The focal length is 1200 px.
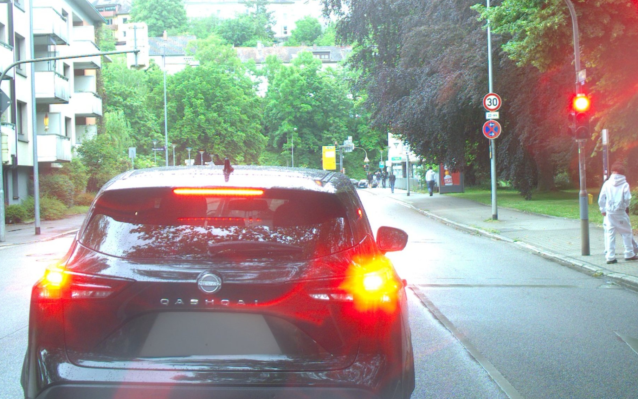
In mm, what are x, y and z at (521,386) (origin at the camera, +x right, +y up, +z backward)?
(1534, -1404, -9124)

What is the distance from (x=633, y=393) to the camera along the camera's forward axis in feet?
29.2

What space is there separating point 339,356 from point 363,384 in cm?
16

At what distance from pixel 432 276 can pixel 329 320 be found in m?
14.7

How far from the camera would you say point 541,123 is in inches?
2060

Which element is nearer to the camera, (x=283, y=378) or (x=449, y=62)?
(x=283, y=378)

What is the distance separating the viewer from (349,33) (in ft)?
214

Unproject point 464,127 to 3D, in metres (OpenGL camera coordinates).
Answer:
(6.97, 3.40, -57.62)

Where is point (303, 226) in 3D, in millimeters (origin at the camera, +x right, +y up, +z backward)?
(-65, -117, -5229)

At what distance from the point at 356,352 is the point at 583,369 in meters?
5.34

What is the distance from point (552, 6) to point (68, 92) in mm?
26977

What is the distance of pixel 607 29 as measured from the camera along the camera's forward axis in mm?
32454

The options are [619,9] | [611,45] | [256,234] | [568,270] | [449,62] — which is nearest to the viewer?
[256,234]

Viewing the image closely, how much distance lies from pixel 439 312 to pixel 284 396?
9432mm

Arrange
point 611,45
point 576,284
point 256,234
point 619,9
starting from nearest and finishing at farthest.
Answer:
point 256,234 → point 576,284 → point 619,9 → point 611,45

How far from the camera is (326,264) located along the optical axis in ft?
17.3

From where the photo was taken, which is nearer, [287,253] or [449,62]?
[287,253]

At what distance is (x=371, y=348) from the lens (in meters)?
5.22

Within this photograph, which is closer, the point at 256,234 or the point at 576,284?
the point at 256,234

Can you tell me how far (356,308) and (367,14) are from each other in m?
58.8

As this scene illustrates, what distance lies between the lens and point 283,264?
16.9ft

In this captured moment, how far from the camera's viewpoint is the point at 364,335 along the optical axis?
5.08 meters

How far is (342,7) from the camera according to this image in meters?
64.5
